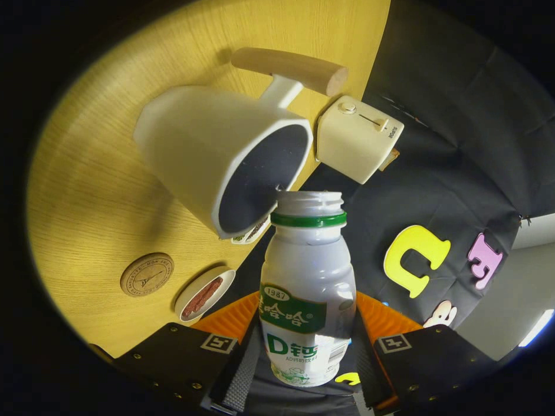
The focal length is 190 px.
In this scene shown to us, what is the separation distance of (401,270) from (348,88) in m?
0.809

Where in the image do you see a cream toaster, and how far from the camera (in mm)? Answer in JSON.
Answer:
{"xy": [358, 138], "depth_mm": 344}

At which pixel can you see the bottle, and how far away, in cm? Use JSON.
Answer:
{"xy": [306, 291], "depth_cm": 8.2}

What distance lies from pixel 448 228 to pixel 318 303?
100.8cm

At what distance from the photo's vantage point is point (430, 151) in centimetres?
76.0

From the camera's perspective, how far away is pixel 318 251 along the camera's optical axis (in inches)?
3.44

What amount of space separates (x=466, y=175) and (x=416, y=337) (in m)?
1.253

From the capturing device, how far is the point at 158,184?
0.514ft

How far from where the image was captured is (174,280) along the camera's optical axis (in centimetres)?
28.2

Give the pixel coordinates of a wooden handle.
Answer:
(291, 68)

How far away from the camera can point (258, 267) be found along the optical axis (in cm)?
74.0

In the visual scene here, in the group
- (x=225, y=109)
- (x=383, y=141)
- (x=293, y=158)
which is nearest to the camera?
(x=225, y=109)

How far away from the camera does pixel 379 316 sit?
84mm

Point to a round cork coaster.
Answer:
(147, 274)

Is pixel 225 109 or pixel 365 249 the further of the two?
pixel 365 249

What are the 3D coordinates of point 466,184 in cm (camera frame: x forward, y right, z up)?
(69.7, 105.9, 17.7)

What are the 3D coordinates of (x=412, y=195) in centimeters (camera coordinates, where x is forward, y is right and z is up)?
(72.5, 60.8, 7.5)

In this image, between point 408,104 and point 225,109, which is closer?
point 225,109

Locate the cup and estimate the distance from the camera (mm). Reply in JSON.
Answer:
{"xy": [223, 155], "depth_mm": 63}

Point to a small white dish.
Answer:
(204, 293)

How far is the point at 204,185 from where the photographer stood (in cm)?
6.8

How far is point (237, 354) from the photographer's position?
0.205ft

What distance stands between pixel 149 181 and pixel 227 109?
11.8cm
